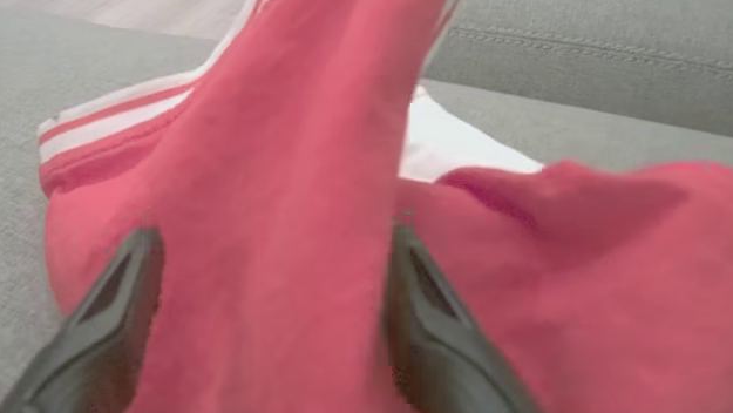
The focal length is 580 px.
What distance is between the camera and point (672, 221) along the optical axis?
109mm

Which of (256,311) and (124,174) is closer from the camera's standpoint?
(256,311)

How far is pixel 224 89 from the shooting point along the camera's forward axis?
0.343 feet

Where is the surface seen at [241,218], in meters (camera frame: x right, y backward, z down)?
(-0.023, -0.104, 0.002)

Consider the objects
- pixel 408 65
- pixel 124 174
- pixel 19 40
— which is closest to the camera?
pixel 408 65

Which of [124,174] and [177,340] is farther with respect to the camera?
[124,174]

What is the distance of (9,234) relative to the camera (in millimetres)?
193

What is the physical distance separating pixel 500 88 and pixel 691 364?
364 millimetres

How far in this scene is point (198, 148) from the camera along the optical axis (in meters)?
0.107

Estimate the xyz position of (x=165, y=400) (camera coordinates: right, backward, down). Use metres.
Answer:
(-0.040, -0.111, 0.039)

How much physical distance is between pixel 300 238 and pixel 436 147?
6.26 inches

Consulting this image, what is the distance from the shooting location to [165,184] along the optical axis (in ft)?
0.358

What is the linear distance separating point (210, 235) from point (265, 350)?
0.028m

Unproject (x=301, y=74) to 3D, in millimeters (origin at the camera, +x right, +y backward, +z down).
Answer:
(-11, -98, -23)

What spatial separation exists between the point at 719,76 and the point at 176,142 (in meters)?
0.402

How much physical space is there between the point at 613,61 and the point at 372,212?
0.387m

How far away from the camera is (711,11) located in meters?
0.427

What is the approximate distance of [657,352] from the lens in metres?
0.103

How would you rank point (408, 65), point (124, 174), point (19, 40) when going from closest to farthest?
point (408, 65), point (124, 174), point (19, 40)

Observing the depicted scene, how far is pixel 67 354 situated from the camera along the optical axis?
73 millimetres

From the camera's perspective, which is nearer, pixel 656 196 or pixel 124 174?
pixel 656 196

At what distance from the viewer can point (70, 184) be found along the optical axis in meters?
0.162

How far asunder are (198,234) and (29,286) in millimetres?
104
